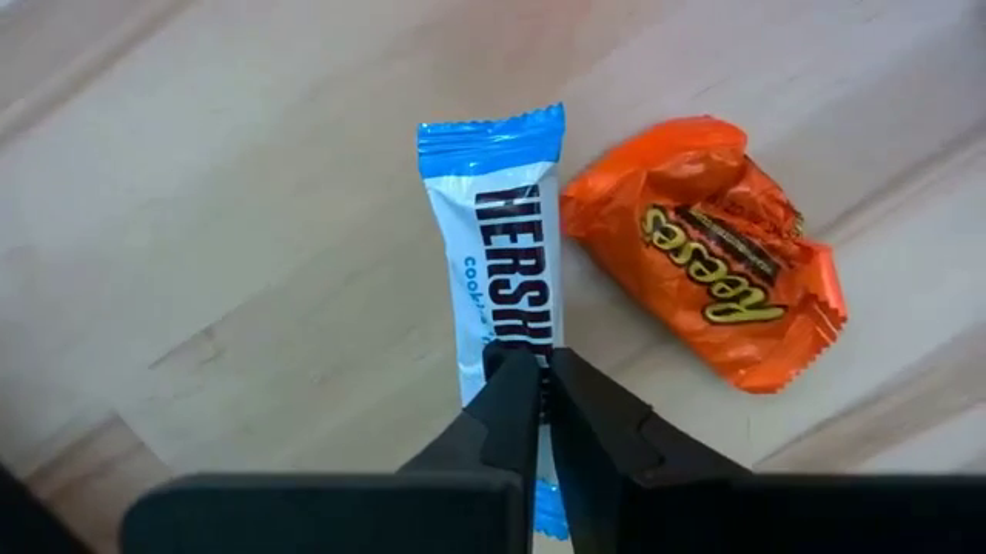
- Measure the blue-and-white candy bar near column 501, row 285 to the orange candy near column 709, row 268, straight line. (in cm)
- Roughly 6.0 centimetres
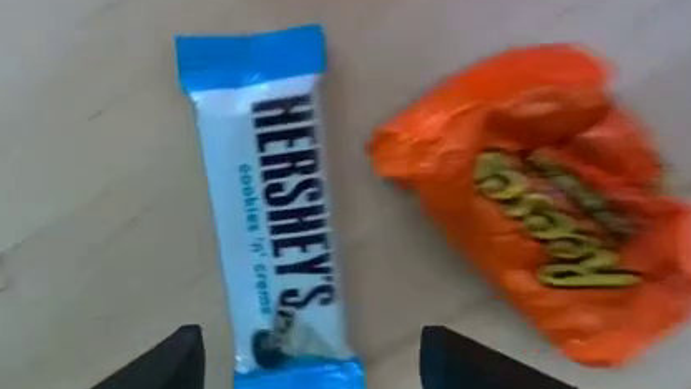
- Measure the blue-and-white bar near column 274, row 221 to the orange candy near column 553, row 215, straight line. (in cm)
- Roughly 6.3 centimetres
